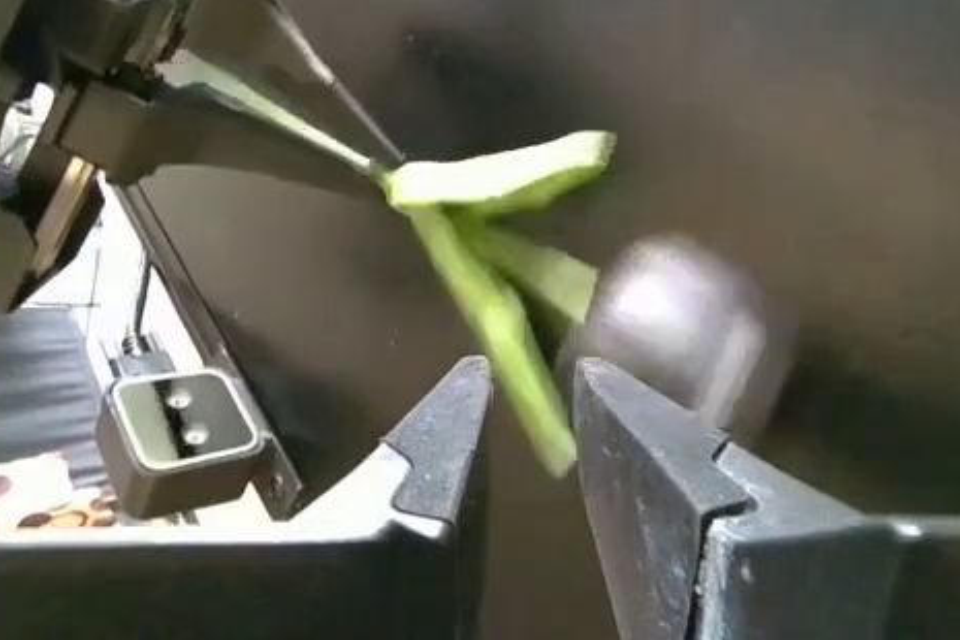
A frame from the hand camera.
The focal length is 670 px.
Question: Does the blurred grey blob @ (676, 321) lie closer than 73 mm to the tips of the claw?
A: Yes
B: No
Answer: A

